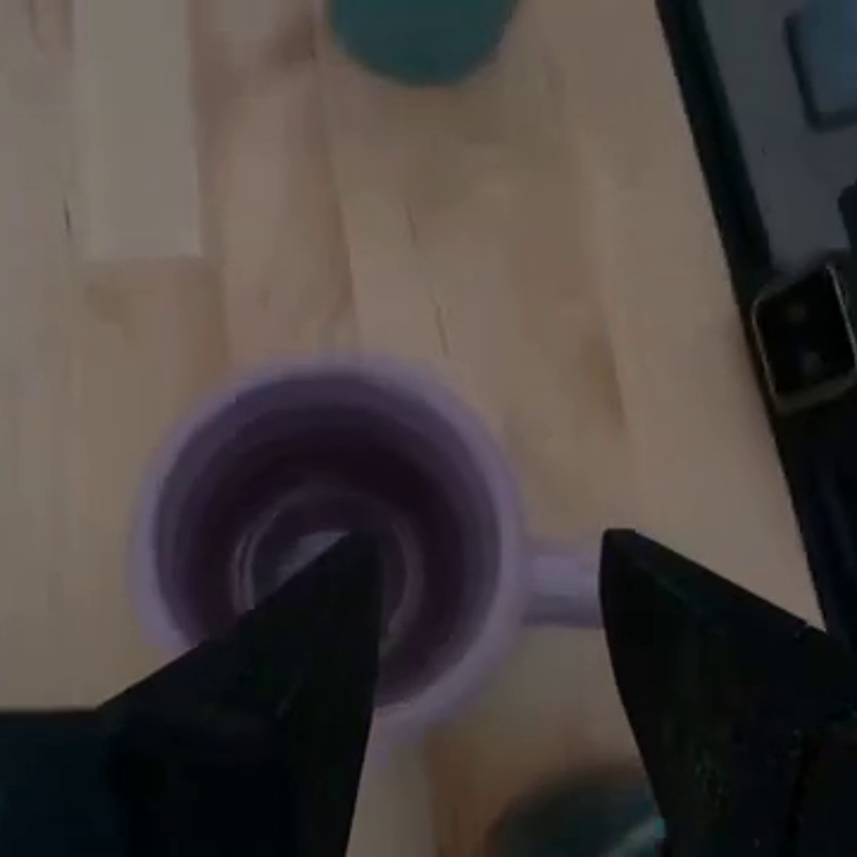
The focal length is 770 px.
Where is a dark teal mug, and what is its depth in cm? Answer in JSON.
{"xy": [422, 39], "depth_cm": 28.5}
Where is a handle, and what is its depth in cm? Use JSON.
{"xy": [565, 570], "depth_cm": 17.4}
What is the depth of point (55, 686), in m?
0.240
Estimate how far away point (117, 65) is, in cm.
29.3
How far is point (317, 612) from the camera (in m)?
0.078
